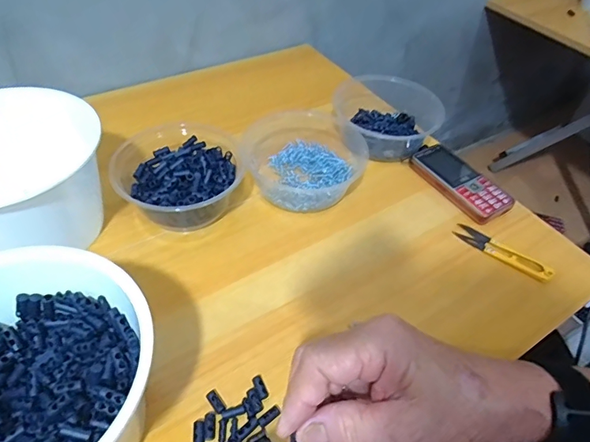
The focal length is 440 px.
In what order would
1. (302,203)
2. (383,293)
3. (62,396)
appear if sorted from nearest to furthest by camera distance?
1. (62,396)
2. (383,293)
3. (302,203)

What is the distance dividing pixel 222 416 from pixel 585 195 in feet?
4.626

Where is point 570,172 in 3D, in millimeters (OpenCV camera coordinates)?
(918, -162, 1451)

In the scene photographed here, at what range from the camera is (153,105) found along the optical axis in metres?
0.643

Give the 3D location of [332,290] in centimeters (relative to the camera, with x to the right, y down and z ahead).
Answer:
(3.8, 7.0, 44.2)

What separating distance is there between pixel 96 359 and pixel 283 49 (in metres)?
0.611

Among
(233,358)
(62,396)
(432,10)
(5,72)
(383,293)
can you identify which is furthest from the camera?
(432,10)

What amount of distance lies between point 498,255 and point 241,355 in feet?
0.974

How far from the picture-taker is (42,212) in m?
0.372

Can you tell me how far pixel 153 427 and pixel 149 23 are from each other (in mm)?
518

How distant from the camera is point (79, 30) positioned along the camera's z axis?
0.570 meters

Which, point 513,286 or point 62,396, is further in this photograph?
point 513,286

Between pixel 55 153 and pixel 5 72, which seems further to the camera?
pixel 5 72

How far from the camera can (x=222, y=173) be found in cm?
47.8

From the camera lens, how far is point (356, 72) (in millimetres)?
904

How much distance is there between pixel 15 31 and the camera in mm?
536

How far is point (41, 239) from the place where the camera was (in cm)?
39.5

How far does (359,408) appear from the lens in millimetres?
245

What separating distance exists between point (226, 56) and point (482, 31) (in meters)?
0.719

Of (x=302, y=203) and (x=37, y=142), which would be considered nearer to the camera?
(x=37, y=142)

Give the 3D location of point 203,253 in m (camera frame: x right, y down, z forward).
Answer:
(-0.095, 0.034, 0.458)

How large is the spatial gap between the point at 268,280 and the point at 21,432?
22.7cm

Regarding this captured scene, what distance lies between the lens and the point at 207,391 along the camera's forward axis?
360mm
